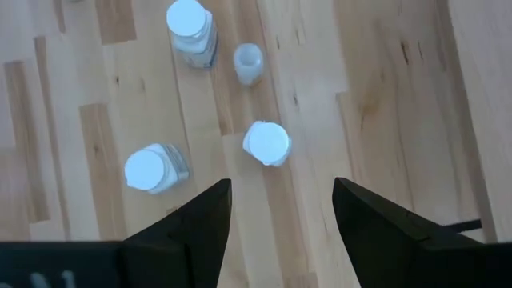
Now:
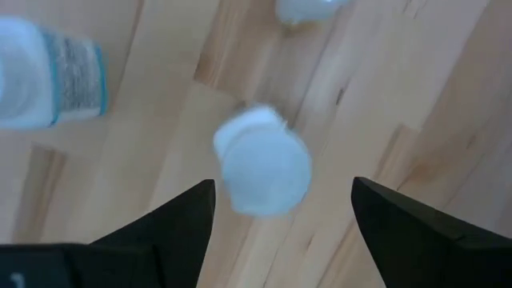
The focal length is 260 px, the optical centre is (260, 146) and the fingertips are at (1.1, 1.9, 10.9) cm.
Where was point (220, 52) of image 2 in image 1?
[226, 115]
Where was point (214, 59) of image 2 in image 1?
[225, 120]
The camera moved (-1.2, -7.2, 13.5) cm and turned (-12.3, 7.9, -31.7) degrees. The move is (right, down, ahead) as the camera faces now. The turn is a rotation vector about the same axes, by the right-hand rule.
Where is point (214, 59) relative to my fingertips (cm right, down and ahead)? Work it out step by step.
Same point in image 1: (225, 120)
Lens distortion: small
Without the rotation = (225, 120) rotated by (12.3, -7.9, 31.7) degrees = (223, 37)
Parallax in y = 37 - 59 = -22 px
Pixels from centre = 37 - 146 = -109 px
Depth = (focal length * move down - pixels from centre * move ahead) / parallax = (260 * (-7.2) - (-109) * 13.5) / (-22) = (-1872 - (-1471.5)) / (-22) = -400.5 / (-22) = 18.2 cm
Right of the camera = (x - centre x) * depth / focal length = (214 - 260) * 18.2 / 260 = -3.2 cm
Down from the camera = (y - centre y) * depth / focal length = (59 - 146) * 18.2 / 260 = -6.1 cm
Offset = (right, down, depth) - fingertips = (-3.2, -6.1, 18.2) - (1.1, 1.9, 10.9) = (-4.3, -8.0, 7.3) cm
Between the fingers? no
